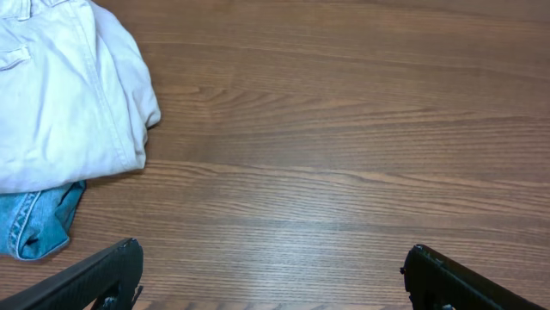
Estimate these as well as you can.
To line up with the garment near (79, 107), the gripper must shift left.
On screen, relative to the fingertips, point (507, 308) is lower.
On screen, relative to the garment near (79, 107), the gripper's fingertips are lower.
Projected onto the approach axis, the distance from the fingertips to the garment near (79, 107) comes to 0.224 metres.
